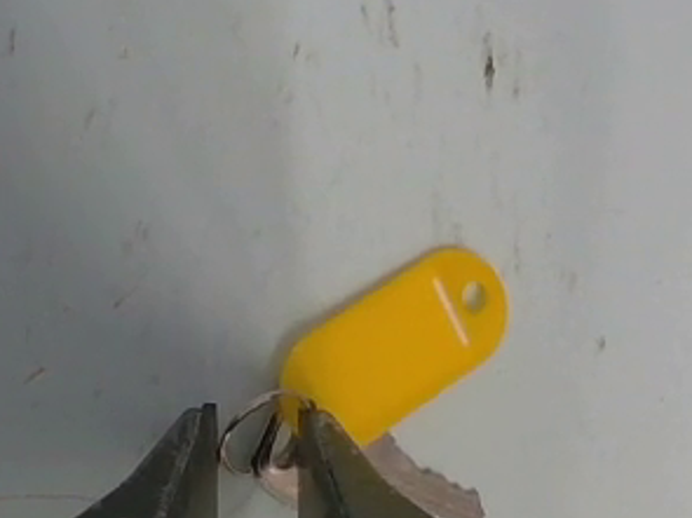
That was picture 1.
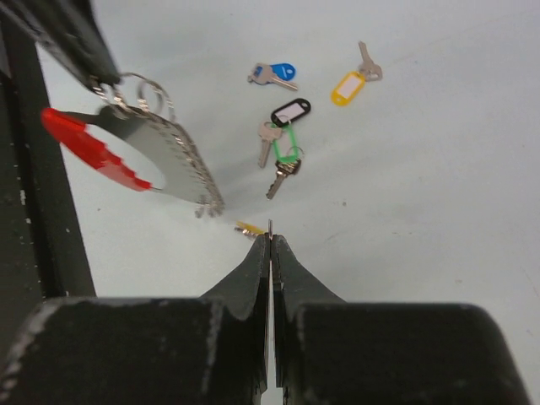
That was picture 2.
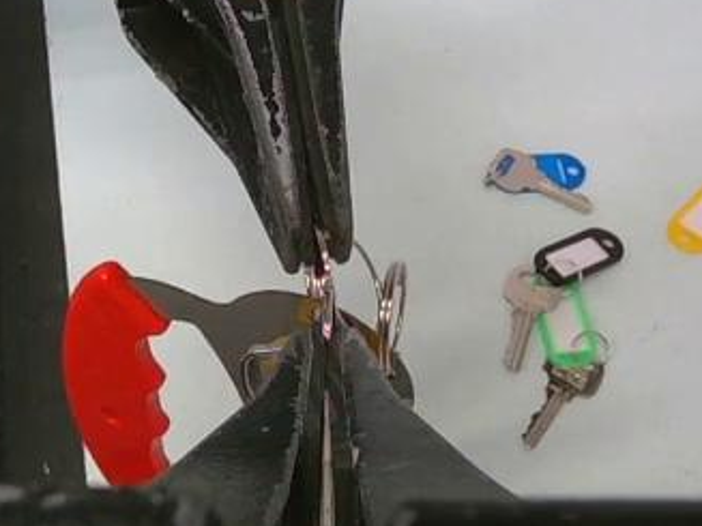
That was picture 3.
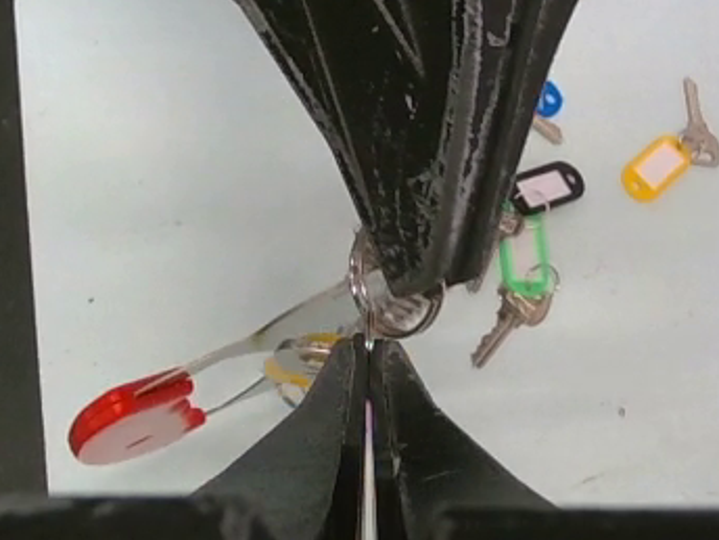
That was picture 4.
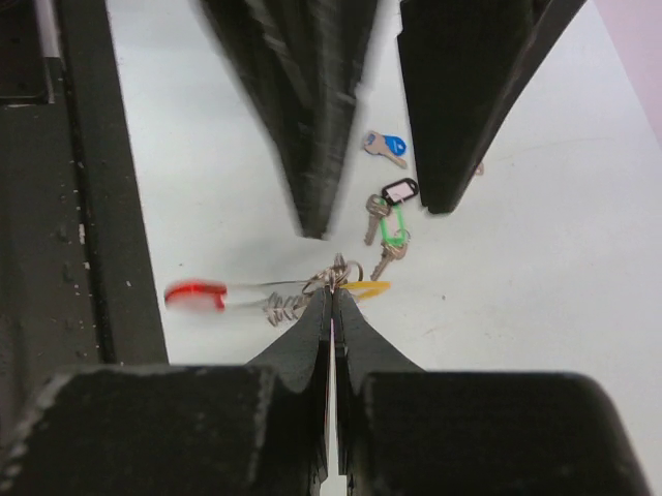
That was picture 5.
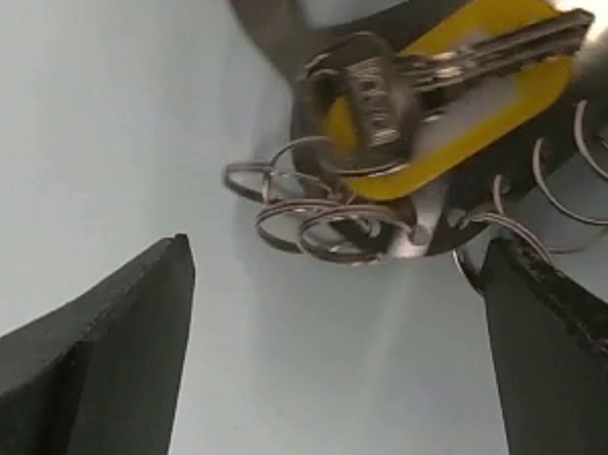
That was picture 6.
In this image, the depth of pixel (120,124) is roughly 177 mm.
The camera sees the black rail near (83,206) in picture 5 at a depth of 303 mm.
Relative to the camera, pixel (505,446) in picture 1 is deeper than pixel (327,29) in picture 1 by 26 mm.
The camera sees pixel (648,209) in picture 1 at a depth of 197 mm.
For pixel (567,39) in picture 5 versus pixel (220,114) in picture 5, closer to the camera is pixel (220,114) in picture 5.
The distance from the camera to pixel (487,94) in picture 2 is 367 mm.
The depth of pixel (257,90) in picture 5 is 110 mm.
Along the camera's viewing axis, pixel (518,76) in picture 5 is 113 mm out.
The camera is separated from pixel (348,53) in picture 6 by 143 mm.
